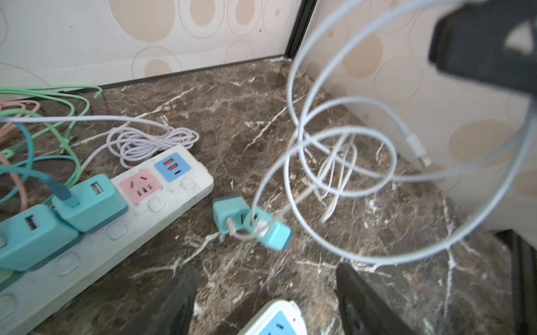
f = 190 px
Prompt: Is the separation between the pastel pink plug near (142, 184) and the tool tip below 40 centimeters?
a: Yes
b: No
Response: a

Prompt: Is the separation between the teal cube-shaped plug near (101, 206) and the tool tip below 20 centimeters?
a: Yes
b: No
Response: a

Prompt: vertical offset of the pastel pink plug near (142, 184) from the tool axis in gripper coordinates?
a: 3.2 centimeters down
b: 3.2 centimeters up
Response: a

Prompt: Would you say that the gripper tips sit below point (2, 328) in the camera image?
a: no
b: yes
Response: a

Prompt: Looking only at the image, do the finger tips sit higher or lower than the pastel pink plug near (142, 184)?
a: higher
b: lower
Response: b

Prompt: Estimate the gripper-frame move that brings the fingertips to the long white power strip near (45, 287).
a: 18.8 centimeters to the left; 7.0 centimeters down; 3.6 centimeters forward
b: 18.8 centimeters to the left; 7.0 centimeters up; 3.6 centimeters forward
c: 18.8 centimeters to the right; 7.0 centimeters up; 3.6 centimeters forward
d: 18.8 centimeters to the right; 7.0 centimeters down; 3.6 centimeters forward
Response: a

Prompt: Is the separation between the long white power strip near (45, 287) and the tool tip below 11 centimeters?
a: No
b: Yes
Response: a

